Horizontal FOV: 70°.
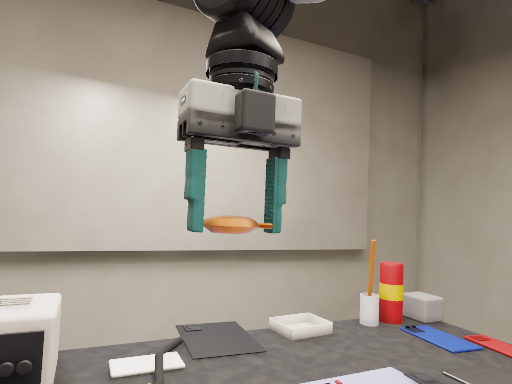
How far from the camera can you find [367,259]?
2983 millimetres

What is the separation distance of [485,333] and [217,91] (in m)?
3.103

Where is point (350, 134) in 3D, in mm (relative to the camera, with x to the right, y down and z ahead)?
(721, -439, 2806)

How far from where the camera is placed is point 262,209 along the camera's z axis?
2469 millimetres

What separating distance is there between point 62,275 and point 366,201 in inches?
83.94

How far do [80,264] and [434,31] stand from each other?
3347 mm

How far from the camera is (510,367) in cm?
104.6

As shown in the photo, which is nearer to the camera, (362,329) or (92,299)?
(362,329)

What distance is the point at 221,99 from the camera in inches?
12.71

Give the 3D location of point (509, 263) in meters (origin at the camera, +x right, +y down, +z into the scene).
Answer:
(1.756, 0.495, 2.547)

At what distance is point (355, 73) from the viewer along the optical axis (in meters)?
2.845

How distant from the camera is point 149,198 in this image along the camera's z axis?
2.159 m

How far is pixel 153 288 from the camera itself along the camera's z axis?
2.263 m

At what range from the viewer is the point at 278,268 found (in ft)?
8.647

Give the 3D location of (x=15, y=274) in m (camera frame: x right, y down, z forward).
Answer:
(-1.284, 0.441, 1.963)

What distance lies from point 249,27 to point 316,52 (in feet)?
8.438

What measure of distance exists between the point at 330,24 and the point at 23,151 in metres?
2.333

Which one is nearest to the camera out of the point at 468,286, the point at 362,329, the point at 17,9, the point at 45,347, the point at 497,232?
the point at 45,347

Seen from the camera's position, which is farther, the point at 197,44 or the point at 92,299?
the point at 197,44

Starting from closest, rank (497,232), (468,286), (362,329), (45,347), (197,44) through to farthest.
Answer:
(45,347), (362,329), (197,44), (497,232), (468,286)

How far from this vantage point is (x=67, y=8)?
2007 millimetres

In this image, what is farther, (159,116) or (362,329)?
(159,116)

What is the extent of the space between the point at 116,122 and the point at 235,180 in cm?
79.3
